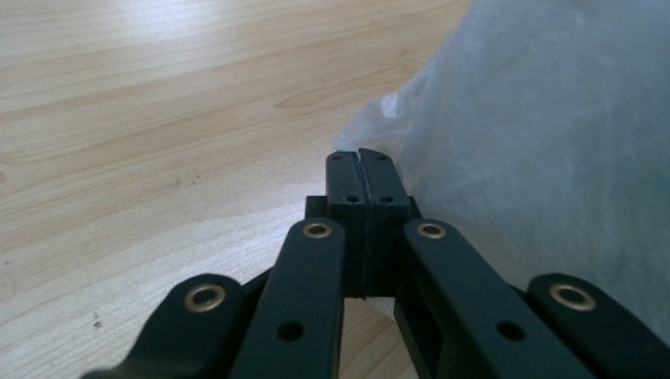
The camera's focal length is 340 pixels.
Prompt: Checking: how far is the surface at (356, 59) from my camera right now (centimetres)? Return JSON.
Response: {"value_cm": 28.6}

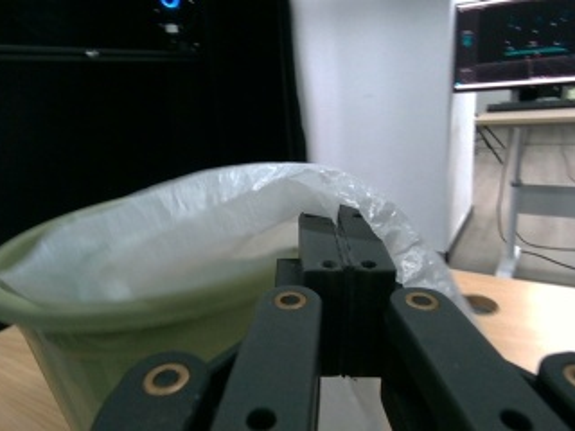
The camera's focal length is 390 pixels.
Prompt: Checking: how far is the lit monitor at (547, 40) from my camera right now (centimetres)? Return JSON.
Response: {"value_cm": 150.6}

